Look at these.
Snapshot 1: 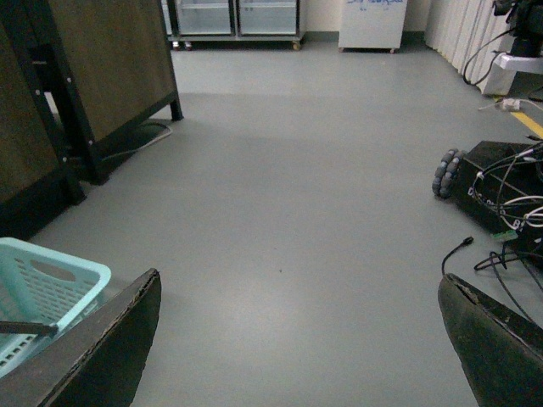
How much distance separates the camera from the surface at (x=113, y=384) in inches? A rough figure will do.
3 inches

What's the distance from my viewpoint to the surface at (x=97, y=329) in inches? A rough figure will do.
3 inches

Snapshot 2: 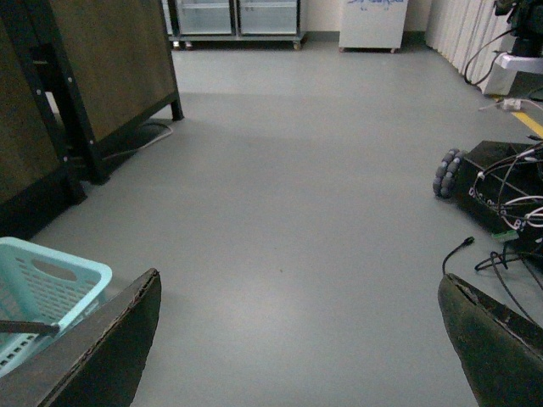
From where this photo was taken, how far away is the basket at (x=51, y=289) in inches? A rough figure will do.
26 inches

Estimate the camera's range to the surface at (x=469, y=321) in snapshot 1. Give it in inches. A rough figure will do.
3 inches

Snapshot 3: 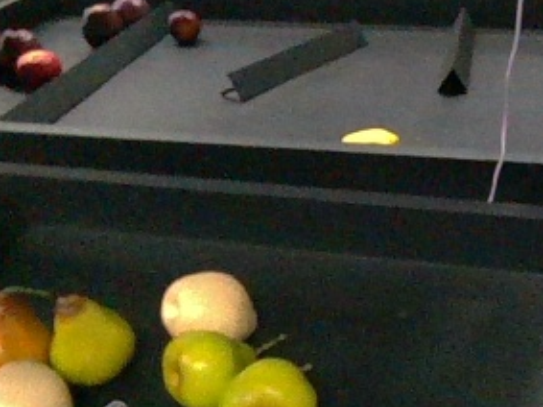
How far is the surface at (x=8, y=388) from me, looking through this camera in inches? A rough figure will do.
25 inches

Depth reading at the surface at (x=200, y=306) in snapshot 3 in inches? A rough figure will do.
29 inches

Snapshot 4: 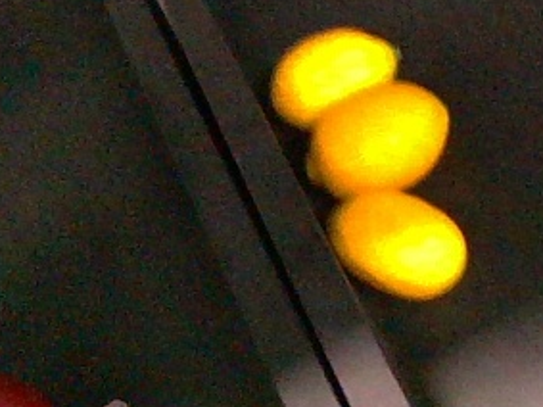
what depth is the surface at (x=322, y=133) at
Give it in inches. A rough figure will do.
18 inches

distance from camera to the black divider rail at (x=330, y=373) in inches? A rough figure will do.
15 inches

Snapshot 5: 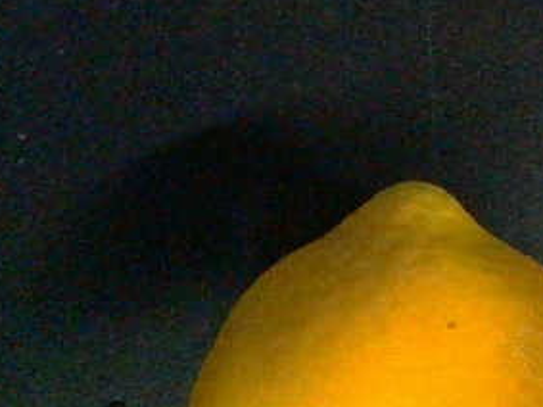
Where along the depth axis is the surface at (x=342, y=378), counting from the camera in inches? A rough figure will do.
3 inches

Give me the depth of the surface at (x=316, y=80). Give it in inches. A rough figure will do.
6 inches

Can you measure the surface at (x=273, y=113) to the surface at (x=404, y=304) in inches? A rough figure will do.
3 inches

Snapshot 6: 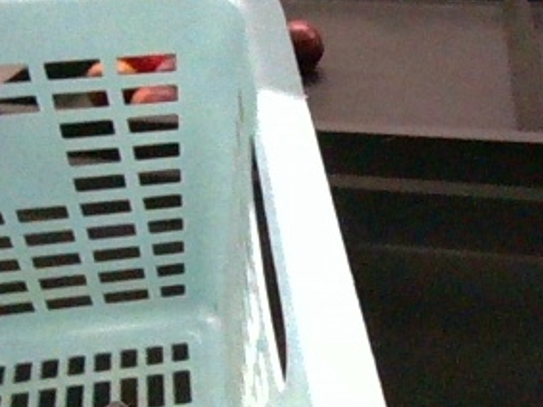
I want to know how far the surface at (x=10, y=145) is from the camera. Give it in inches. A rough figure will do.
15 inches

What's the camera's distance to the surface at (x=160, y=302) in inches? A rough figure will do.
17 inches

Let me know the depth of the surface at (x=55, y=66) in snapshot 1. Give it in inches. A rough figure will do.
39 inches

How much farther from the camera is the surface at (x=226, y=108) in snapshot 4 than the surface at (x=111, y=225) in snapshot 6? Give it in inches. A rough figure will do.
3 inches

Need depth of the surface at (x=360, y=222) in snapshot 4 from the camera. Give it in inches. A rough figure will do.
17 inches

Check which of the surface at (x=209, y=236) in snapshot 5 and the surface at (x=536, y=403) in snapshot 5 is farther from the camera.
The surface at (x=209, y=236) in snapshot 5

